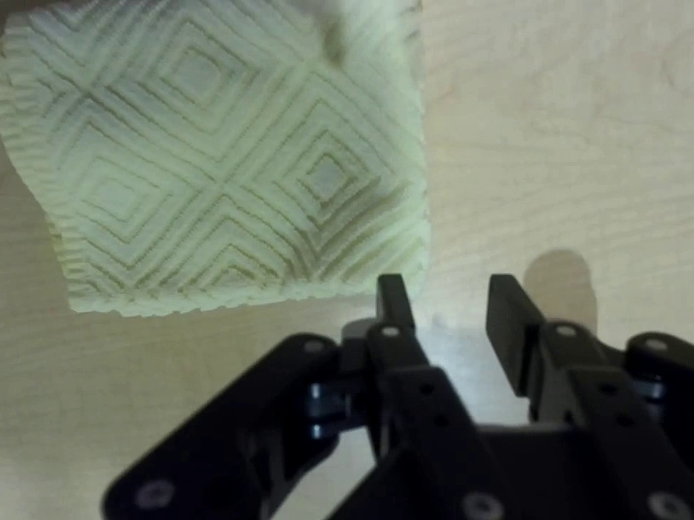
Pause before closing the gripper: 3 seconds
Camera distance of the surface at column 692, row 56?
28.5 cm.

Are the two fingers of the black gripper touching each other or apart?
The gripper's two fingers are apart, with a gap between them.

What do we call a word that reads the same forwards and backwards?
A palindrome

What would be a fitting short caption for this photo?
Black gripper beside a pale textured cloth

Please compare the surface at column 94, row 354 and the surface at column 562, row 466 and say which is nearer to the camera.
The surface at column 562, row 466.

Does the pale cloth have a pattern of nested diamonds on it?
Yes, it does.

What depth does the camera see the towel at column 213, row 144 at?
26.9 cm.

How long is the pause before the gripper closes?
The pause is 3 seconds.

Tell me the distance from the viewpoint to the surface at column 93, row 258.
29.5 cm.

